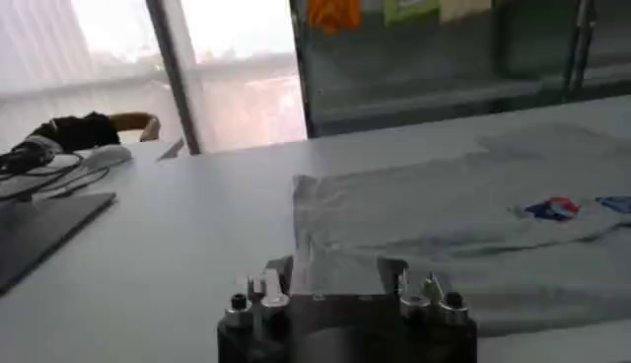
- farther item, the spot at x=69, y=192 vs the shirt at x=462, y=222: the spot at x=69, y=192
- the spot at x=482, y=317 depth value: 24.7 centimetres
- the spot at x=482, y=317 to the shirt at x=462, y=222 dist: 14.1 centimetres
- far object the spot at x=222, y=209 vs the spot at x=334, y=240: the spot at x=222, y=209
- the spot at x=435, y=140 depth value: 63.0 centimetres
- the spot at x=259, y=38 camera range: 168.9 centimetres
- range to the spot at x=51, y=236: 44.2 centimetres
